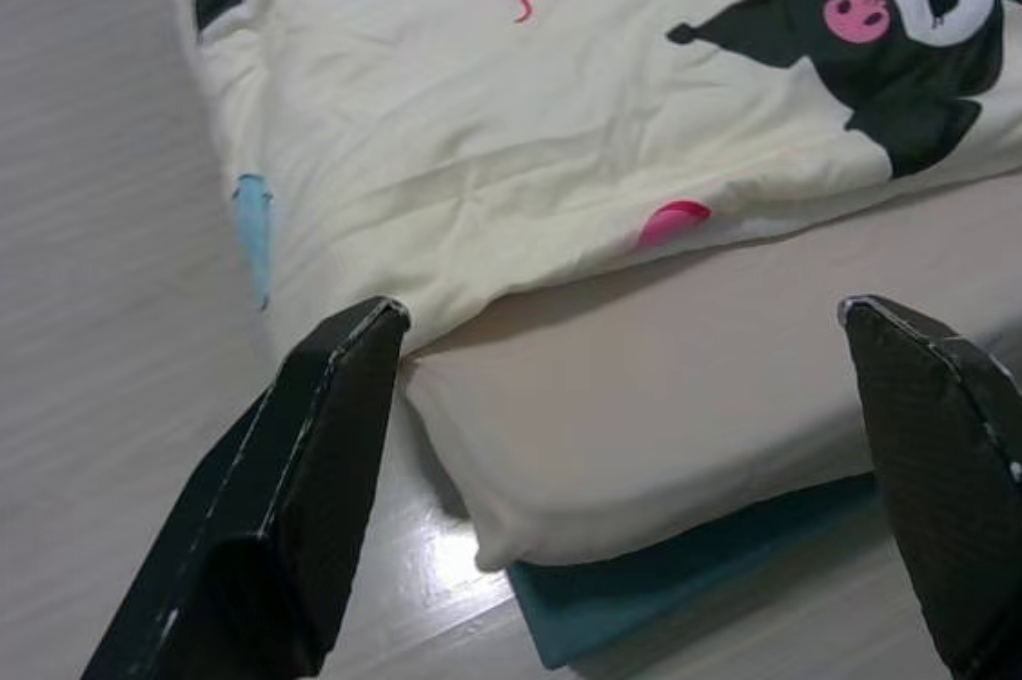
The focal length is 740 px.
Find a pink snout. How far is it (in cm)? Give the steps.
Pixel: (859, 19)
Endpoints: (825, 19), (890, 19)
Size in pixels = 890 - 825 = 65 px
Actual size ≈ 4.0 cm
Depth = focal length · actual size / size in pixels = 740 · 4.0 / 65 = 45.5 cm
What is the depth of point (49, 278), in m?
0.90
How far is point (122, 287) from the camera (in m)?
0.89
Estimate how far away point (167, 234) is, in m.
0.92
